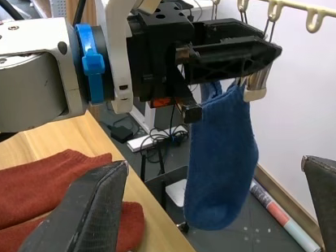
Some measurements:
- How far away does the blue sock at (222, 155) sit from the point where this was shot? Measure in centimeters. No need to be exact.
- 32 centimeters
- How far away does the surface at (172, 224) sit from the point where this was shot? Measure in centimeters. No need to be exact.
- 38 centimeters
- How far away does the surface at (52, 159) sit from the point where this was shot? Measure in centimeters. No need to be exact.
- 43 centimeters
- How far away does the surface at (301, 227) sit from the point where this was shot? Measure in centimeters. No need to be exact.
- 112 centimeters
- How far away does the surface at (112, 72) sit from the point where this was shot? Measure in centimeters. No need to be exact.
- 20 centimeters
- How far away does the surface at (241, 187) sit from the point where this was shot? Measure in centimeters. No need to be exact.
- 35 centimeters
